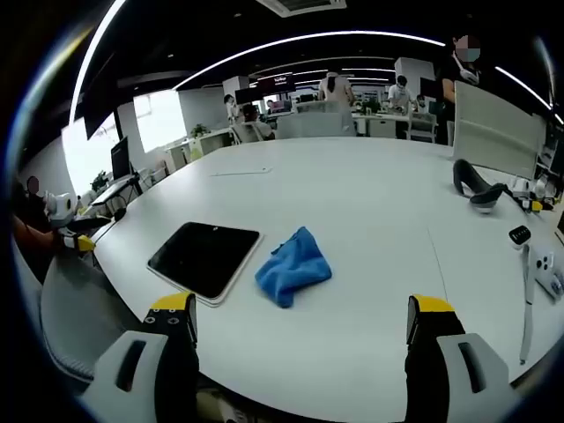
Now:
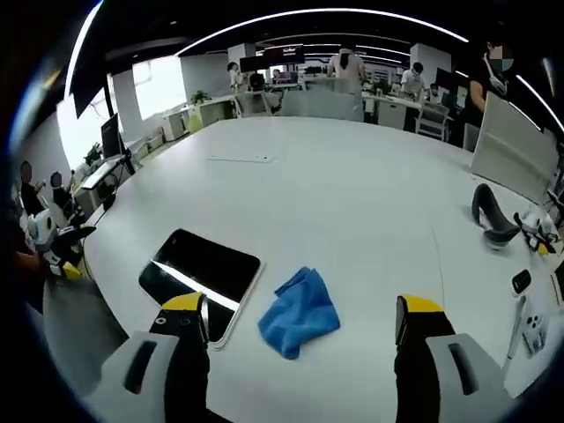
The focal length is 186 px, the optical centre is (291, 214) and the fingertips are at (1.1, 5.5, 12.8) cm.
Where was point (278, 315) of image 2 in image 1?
[274, 266]
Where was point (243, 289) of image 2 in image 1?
[242, 255]
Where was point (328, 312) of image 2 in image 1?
[319, 262]
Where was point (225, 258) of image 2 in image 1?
[227, 238]
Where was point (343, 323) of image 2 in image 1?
[335, 273]
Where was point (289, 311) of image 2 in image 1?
[283, 262]
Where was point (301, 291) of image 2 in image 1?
[294, 245]
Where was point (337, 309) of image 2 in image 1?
[328, 261]
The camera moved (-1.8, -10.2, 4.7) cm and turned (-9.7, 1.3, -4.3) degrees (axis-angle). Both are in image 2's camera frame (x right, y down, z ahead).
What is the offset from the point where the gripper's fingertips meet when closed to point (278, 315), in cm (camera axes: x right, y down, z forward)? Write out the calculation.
In image 1: (274, 266)
Lens distortion: too large to triangulate
Depth ≈ 21.1 cm
Right of the camera ≈ -1.6 cm
Down from the camera ≈ 13.0 cm
From the fingertips = (right, down, depth) − fingertips = (-1.6, 13.0, 21.1) − (1.1, 5.5, 12.8) = (-2.7, 7.5, 8.3) cm
Would the fingertips close on that exact spot? no
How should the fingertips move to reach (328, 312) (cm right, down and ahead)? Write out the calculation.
In image 1: (319, 262)
Lens distortion: too large to triangulate
Depth ≈ 21.5 cm
Right of the camera ≈ 4.8 cm
Down from the camera ≈ 12.9 cm
From the fingertips = (right, down, depth) − fingertips = (4.8, 12.9, 21.5) − (1.1, 5.5, 12.8) = (3.7, 7.4, 8.7) cm
Would the fingertips close on that exact spot? no
